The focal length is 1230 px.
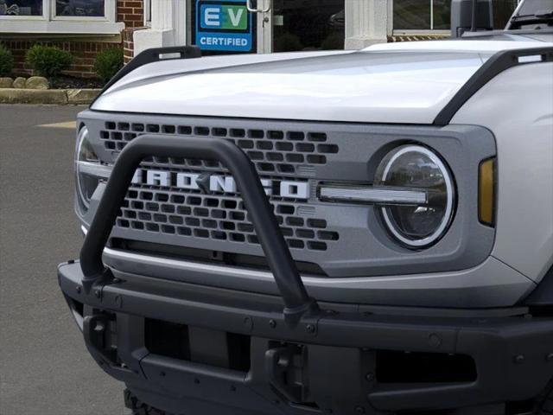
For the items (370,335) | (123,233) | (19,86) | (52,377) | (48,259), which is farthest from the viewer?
(19,86)

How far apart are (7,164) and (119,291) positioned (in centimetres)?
811

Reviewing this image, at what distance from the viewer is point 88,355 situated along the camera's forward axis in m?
5.69

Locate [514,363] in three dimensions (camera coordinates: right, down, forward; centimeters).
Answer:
(58, 38, 299)

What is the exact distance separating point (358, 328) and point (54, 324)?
342 cm

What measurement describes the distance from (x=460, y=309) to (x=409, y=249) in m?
0.20

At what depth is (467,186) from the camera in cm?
306

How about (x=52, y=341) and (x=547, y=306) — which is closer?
(x=547, y=306)

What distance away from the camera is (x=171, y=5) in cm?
1808

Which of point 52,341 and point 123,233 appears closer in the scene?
point 123,233

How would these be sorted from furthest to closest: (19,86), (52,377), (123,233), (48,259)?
1. (19,86)
2. (48,259)
3. (52,377)
4. (123,233)

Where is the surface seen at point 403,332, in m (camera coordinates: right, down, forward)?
(0.31, 0.31, 3.05)

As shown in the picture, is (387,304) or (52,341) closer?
(387,304)

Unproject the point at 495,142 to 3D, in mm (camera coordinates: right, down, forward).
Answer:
(545, -162, 3047)

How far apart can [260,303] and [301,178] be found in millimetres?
364

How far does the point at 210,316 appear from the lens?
132 inches

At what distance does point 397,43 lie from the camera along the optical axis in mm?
4652

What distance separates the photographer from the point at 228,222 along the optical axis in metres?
3.45

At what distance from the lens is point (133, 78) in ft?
13.5

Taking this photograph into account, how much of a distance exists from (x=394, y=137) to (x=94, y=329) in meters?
1.14

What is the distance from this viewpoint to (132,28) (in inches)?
727

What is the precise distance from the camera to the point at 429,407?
3168 millimetres

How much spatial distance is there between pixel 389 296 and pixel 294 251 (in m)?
0.30
